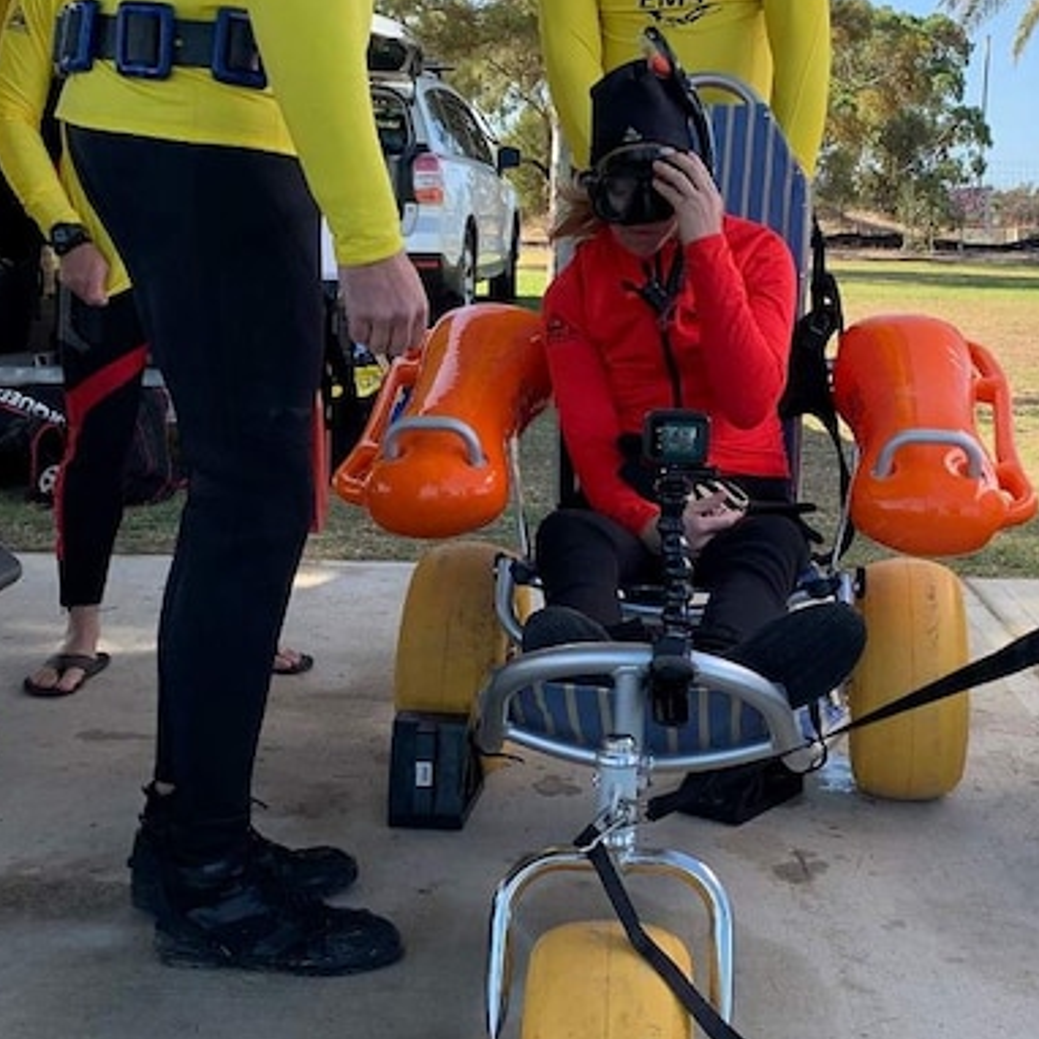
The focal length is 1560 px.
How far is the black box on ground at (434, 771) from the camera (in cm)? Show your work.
Edge pixels: (434, 713), (434, 830)
Real size ≈ 24.7 cm
Size in the image = 830 - 713 = 117 px
Depth = focal length × real size / size in the image = 1560 × 24.7 / 117 = 329.3 cm
